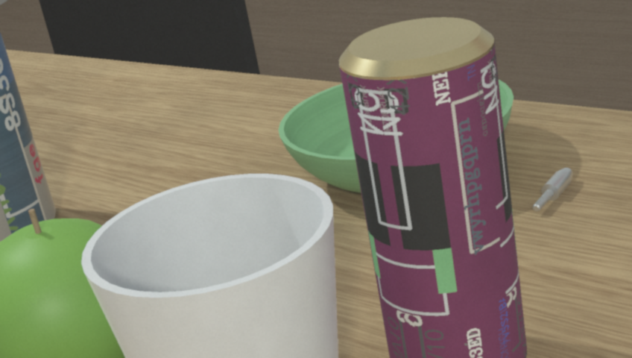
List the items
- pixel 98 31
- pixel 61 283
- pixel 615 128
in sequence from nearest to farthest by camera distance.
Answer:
pixel 61 283 < pixel 615 128 < pixel 98 31

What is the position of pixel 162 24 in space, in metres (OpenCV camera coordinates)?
(-0.357, -0.358, 2.342)

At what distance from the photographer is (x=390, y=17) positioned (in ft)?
11.99

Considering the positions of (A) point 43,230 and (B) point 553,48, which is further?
(B) point 553,48

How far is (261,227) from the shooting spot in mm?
368

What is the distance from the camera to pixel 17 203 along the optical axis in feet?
1.83

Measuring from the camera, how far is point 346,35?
11.631ft

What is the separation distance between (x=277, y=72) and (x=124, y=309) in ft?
9.89

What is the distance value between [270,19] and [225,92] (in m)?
3.21

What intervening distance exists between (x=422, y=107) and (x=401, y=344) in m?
0.10

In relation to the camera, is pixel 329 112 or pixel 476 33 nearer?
pixel 476 33

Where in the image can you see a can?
[436, 188]

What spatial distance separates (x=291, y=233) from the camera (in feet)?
1.19

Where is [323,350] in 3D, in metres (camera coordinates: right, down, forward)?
(0.003, 0.056, 0.329)

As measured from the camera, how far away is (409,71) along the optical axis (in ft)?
1.05

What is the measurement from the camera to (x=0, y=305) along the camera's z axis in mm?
390

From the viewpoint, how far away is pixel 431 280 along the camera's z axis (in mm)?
351

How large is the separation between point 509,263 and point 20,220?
308 mm
